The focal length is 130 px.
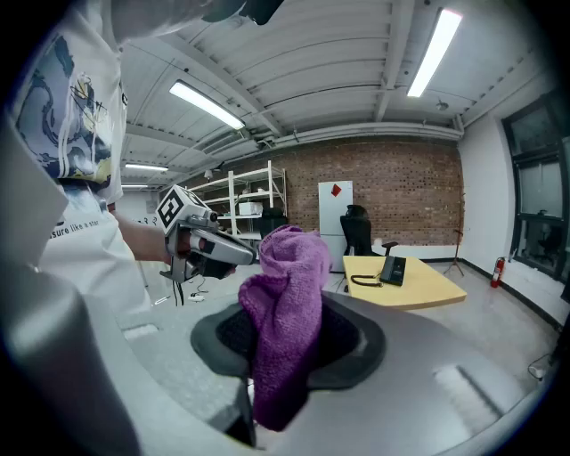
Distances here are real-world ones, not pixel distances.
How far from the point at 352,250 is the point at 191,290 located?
2.27m

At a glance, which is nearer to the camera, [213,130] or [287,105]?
[287,105]

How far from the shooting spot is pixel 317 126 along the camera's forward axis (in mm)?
2311

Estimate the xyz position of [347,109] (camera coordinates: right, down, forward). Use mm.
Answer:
(1001, -1970, 1735)

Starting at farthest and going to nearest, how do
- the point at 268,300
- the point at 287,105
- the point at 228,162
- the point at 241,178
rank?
the point at 228,162, the point at 241,178, the point at 287,105, the point at 268,300

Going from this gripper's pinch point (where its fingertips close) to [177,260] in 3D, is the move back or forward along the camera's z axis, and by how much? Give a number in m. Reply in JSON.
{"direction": "forward", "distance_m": 0.094}

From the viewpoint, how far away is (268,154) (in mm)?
2806

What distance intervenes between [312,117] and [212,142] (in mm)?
2157

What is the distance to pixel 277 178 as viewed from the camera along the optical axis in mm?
2775

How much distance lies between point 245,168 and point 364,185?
8.789ft

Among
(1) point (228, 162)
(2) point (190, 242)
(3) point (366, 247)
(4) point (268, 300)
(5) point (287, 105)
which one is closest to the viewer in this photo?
(4) point (268, 300)

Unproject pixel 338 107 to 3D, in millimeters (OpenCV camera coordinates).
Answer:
(836, -1966, 1724)

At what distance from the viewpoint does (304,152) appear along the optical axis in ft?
8.27

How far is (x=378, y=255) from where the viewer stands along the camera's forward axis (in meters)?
1.56

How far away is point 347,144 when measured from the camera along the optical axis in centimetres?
218.6

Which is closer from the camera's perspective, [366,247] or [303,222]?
[366,247]

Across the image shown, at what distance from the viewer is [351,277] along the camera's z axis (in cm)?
63.9

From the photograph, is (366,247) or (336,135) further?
(336,135)

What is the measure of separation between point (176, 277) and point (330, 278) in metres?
2.05

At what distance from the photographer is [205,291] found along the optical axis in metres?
1.62

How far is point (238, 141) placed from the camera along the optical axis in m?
2.31

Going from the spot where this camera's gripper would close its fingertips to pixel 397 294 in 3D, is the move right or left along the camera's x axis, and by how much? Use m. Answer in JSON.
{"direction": "right", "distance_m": 0.473}

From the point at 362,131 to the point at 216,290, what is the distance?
3.41 meters

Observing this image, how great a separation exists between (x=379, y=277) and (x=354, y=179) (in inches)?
84.41

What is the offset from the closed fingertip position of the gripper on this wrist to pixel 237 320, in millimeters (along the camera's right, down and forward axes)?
(-23, 3, -40)

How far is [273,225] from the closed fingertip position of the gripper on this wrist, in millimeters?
1941

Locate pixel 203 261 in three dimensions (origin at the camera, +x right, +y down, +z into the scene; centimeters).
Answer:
(-16.5, 7.0, 23.0)
